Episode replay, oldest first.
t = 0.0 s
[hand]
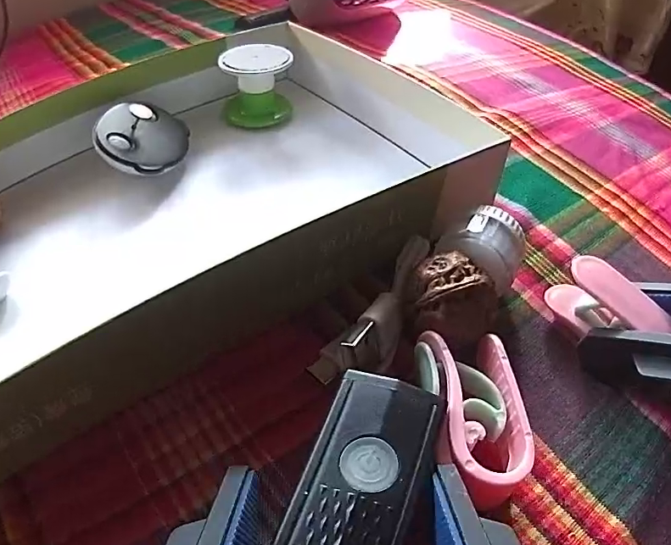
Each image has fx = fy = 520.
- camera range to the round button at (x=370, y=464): 0.107 m
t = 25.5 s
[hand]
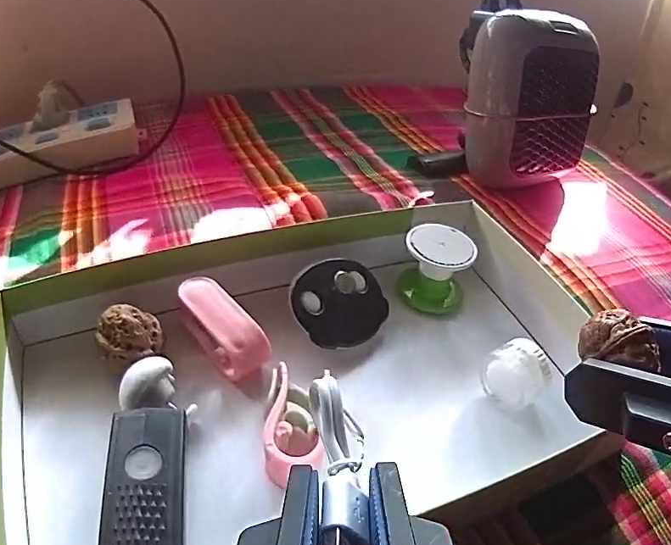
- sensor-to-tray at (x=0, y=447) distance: 0.149 m
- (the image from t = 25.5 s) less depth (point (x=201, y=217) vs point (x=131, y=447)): point (x=131, y=447)
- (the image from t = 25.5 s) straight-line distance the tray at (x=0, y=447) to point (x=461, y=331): 0.205 m
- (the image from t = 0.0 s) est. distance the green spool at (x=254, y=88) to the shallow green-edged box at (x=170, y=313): 0.142 m
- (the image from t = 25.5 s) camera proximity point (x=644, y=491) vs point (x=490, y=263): point (x=644, y=491)
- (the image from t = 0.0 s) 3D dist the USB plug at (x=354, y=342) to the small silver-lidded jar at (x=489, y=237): 0.056 m
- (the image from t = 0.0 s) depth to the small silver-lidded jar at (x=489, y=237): 0.155 m
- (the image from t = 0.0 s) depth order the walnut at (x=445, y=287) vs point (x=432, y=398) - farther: the walnut at (x=445, y=287)
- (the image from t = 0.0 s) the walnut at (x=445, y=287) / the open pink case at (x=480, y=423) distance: 0.038 m
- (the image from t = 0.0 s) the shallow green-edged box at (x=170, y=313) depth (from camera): 0.124 m
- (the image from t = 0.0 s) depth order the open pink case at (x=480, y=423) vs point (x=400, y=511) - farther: the open pink case at (x=480, y=423)
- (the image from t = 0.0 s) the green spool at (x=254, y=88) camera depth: 0.229 m
